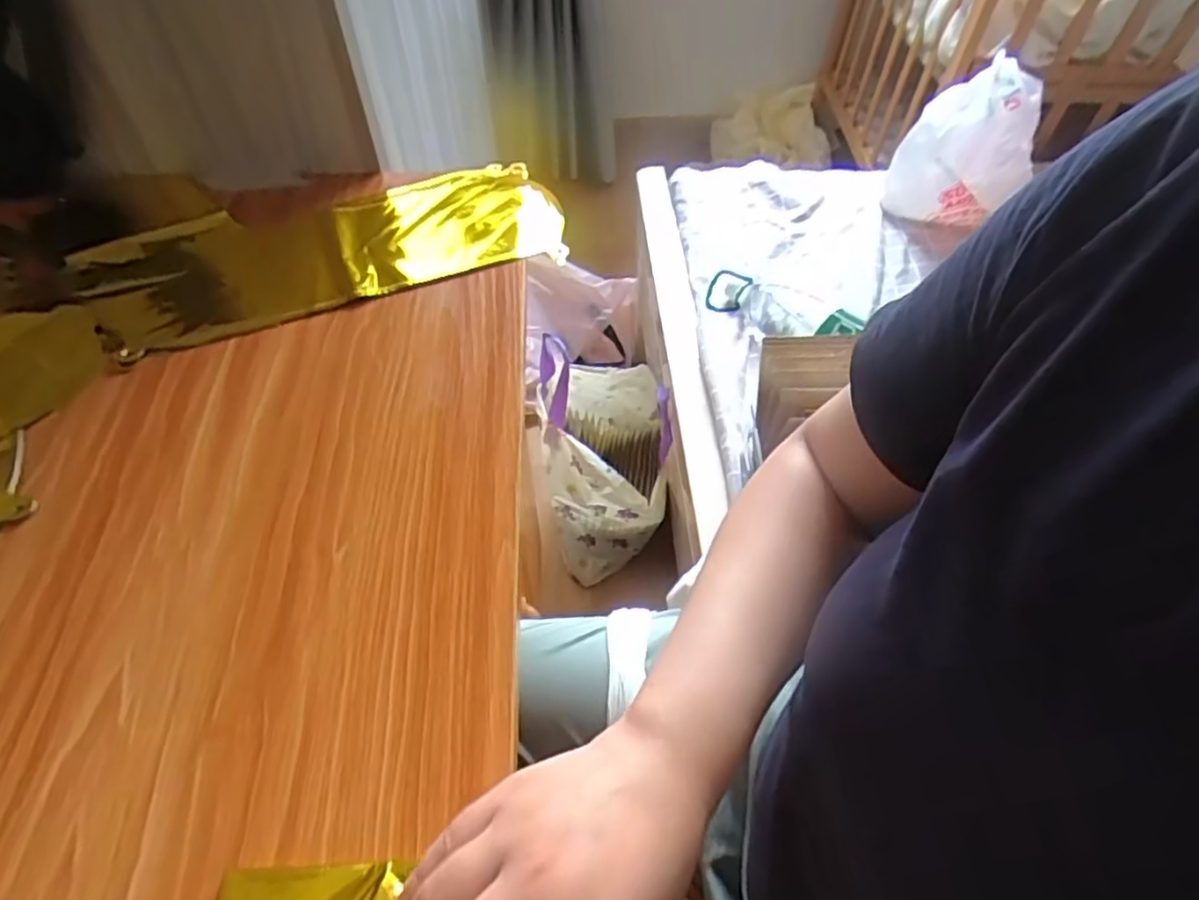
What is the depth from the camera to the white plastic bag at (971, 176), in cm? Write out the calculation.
Opposite edges: (891, 219), (1041, 81)
True size across the view ≈ 31.8 cm
Size in the image = √((1041 − 891)² + (219 − 81)²) = 204 px
Focal length ≈ 680 px
Distance = focal length × true size / size in the image = 680 × 31.8 / 204 = 106.0 cm
